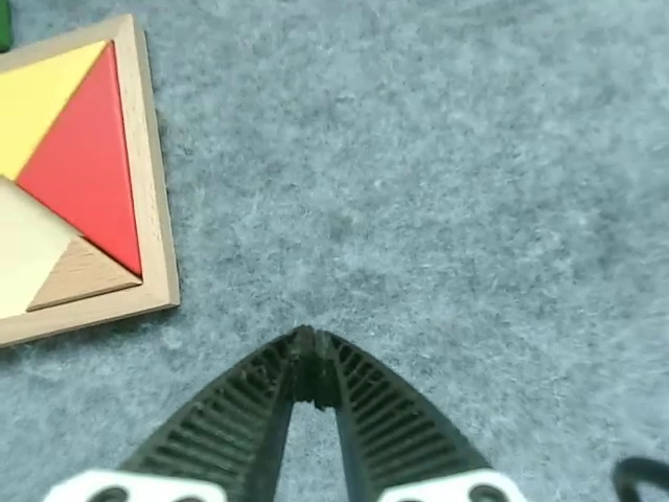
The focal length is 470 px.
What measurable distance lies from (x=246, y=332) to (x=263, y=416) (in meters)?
0.08

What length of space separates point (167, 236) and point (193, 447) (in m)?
0.11

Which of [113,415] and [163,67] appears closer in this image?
[113,415]

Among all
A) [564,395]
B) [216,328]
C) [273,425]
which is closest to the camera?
[273,425]

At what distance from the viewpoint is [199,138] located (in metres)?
0.19

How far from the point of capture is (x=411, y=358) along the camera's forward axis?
0.16 meters

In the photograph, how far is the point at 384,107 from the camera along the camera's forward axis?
0.17 meters

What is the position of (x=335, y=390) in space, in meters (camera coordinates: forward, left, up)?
(0.110, 0.003, -0.032)

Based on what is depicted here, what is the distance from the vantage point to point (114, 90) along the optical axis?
184 millimetres

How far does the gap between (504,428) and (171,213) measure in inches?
5.57

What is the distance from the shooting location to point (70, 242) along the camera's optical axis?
0.18 m

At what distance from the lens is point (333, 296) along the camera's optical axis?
0.17m

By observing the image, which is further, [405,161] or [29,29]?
[29,29]

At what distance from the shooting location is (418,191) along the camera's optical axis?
0.17 metres

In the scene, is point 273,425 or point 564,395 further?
point 564,395

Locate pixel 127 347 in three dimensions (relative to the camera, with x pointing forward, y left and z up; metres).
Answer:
(0.178, 0.082, -0.036)

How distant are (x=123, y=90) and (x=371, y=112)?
0.10m

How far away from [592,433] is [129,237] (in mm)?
171

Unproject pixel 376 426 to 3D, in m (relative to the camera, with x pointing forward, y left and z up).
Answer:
(0.091, -0.006, -0.034)

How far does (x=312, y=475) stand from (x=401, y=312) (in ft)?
0.20

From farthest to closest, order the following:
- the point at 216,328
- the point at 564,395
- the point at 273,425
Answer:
the point at 216,328
the point at 564,395
the point at 273,425

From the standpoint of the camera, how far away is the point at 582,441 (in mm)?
148

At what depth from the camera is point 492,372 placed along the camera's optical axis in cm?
15.5
